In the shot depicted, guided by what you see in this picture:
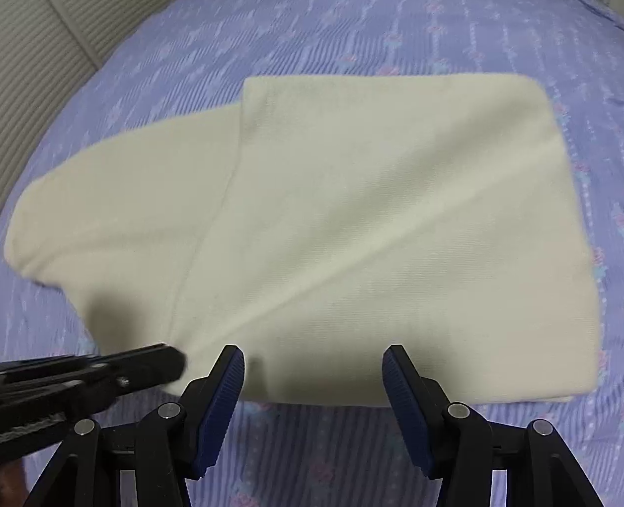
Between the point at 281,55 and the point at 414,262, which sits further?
the point at 281,55

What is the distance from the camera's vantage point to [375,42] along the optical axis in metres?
0.307

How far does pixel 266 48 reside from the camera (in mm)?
348

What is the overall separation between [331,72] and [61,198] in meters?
0.382

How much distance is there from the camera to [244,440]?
176 millimetres

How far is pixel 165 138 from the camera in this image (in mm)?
302

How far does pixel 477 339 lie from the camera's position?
0.523 feet

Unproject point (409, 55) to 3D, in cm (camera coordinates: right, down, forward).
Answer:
(11.0, -22.8, 28.6)

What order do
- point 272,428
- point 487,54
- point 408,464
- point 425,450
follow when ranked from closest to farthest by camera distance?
point 425,450 → point 408,464 → point 272,428 → point 487,54

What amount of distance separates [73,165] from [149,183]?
209 mm

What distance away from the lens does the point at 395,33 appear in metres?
0.311

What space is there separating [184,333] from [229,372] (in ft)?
0.349

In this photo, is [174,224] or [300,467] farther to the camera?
[174,224]

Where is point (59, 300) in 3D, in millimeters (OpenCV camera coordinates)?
(-296, 50, 266)

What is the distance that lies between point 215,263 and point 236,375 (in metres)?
0.114

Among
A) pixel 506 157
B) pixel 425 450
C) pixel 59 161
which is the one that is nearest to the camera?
pixel 425 450

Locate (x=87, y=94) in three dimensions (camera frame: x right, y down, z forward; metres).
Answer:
(-0.526, -0.386, 0.504)

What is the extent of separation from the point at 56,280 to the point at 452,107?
17.32 inches

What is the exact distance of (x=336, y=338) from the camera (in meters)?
0.178

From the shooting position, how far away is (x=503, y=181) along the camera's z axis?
0.200 m

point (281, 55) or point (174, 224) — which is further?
point (281, 55)

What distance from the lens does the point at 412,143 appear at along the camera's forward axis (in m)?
0.219

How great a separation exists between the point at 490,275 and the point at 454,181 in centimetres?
7.6
